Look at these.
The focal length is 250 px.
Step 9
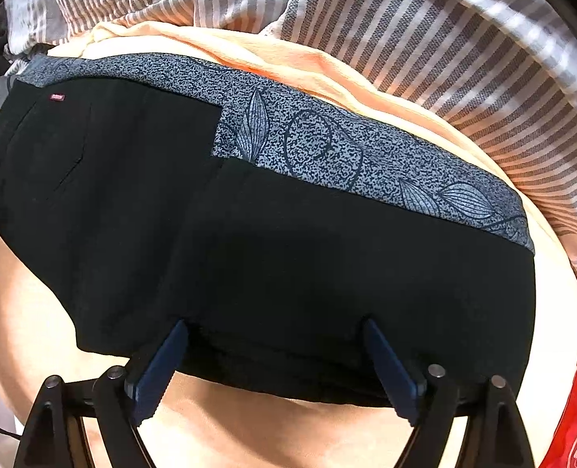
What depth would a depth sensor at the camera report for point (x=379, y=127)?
Approx. 6.9 inches
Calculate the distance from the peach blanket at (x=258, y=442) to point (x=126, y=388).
Approx. 4.9 inches
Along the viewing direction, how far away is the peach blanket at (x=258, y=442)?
Approx. 5.0 inches
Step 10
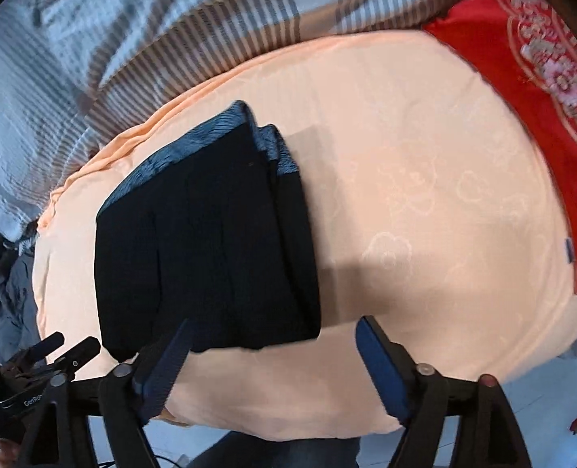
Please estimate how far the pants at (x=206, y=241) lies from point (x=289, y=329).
Approx. 3.4 inches
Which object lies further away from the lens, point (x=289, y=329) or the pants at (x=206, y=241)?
The pants at (x=206, y=241)
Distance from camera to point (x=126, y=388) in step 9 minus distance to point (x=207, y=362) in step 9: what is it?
Approx. -2.8 inches
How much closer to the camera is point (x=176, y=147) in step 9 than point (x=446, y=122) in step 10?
1.4 inches
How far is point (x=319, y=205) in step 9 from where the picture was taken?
Approx. 6.4 inches
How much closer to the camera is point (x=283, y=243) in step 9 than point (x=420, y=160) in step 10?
2.0 inches
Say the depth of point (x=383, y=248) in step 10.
Approx. 7.8 inches
